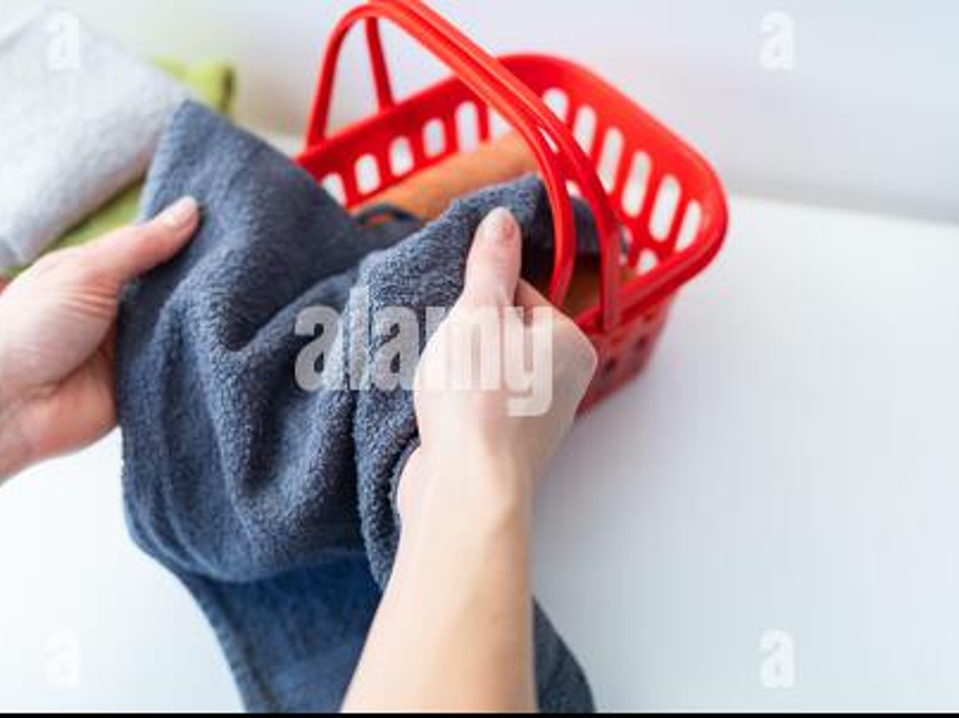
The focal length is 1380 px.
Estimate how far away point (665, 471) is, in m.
0.869
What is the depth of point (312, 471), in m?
0.698
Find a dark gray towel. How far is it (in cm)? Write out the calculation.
Location: (272, 438)
Opposite edges: (248, 134), (315, 709)
Size in the image = √((315 − 248)² + (709 − 134)²) = 579 px
Physical size ≈ 32.0 cm
Distance from the camera = focal length × physical size / size in the image = 1380 × 32.0 / 579 = 76.3 cm
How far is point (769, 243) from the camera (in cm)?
94.9
